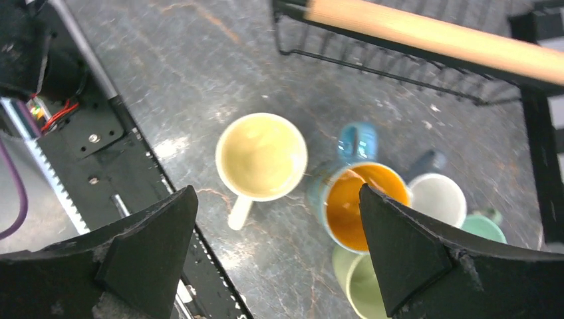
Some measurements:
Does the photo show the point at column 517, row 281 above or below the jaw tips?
Below
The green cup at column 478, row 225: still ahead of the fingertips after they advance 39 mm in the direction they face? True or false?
True
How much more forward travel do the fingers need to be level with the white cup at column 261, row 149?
~156 mm
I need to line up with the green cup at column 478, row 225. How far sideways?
236 mm to the right
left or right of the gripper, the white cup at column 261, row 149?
Left
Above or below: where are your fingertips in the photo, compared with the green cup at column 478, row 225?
Above
